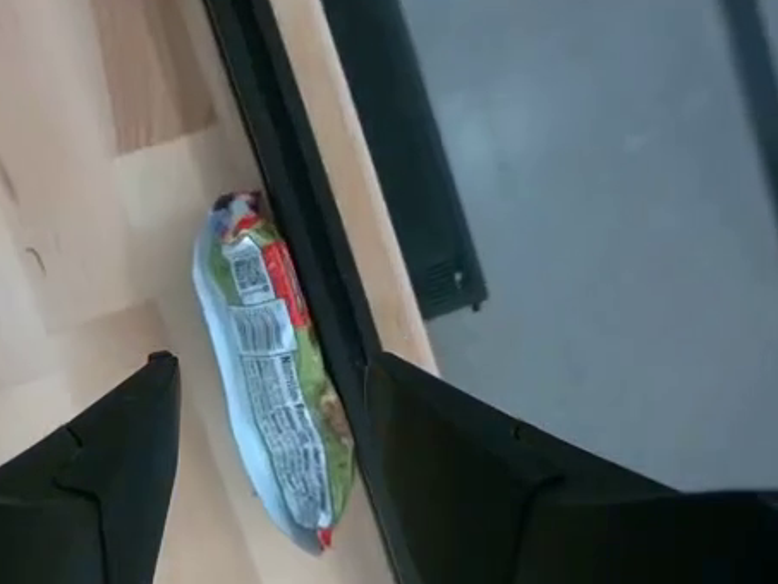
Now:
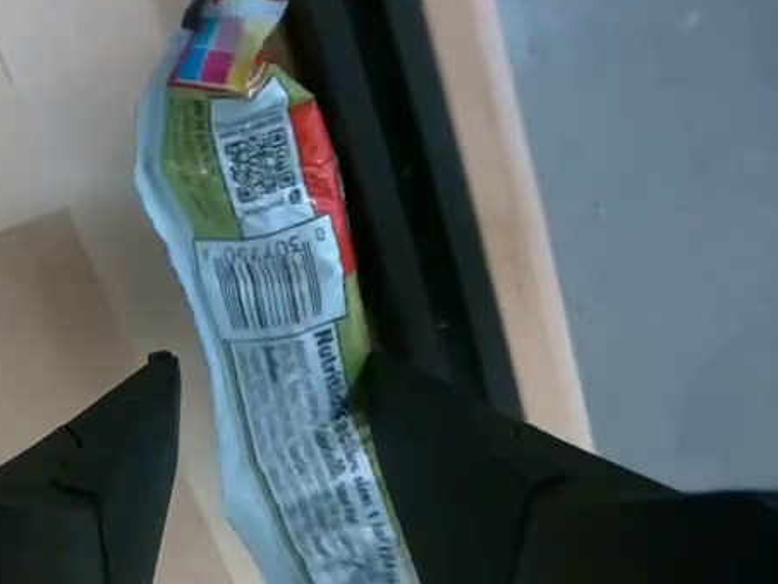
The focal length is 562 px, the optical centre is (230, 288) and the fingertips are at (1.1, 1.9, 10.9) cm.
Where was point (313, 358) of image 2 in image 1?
[279, 369]
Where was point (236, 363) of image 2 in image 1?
[244, 366]
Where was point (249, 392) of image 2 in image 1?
[251, 382]
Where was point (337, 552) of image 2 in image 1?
[299, 486]
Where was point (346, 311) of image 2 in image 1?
[297, 348]
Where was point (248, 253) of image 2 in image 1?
[246, 312]
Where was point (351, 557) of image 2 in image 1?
[308, 491]
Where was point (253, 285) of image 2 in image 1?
[250, 329]
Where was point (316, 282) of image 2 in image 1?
[279, 330]
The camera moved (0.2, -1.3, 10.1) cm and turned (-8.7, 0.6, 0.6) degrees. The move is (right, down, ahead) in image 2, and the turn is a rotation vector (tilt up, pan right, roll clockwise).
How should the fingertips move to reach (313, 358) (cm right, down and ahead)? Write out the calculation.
In image 1: (279, 369)
Lens distortion: small
With the camera's turn undone = (279, 369) rotated by (8.7, -0.6, -0.6) degrees = (273, 283)
Parallax in y = 283 - 358 = -75 px
Pixels from centre = 283 - 288 = -5 px
Depth = (focal length * move down - pixels from centre * move ahead) / parallax = (562 * (-1.3) - (-5) * 10.1) / (-75) = (-730.6 - (-50.5)) / (-75) = -680.1 / (-75) = 9.1 cm
Right of the camera = (x - centre x) * depth / focal length = (313 - 230) * 9.1 / 562 = 1.3 cm
Down from the camera = (y - centre y) * depth / focal length = (358 - 288) * 9.1 / 562 = 1.1 cm
From the fingertips = (right, down, depth) - fingertips = (1.3, 1.1, 9.1) - (1.1, 1.9, 10.9) = (0.2, -0.8, -1.8) cm
Is that point where the fingertips would close? maybe
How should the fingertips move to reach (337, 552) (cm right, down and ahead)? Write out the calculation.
In image 1: (299, 486)
Lens distortion: small
With the camera's turn undone = (299, 486) rotated by (8.7, -0.6, -0.6) degrees = (292, 393)
Parallax in y = 393 - 552 = -159 px
Pixels from centre = 393 - 288 = 105 px
Depth = (focal length * move down - pixels from centre * move ahead) / parallax = (562 * (-1.3) - 105 * 10.1) / (-159) = (-730.6 - 1060.5) / (-159) = -1791.1 / (-159) = 11.3 cm
Right of the camera = (x - centre x) * depth / focal length = (337 - 230) * 11.3 / 562 = 2.2 cm
Down from the camera = (y - centre y) * depth / focal length = (552 - 288) * 11.3 / 562 = 5.3 cm
From the fingertips = (right, down, depth) - fingertips = (2.2, 5.3, 11.3) - (1.1, 1.9, 10.9) = (1.1, 3.4, 0.4) cm
Is that point where the fingertips would close? no
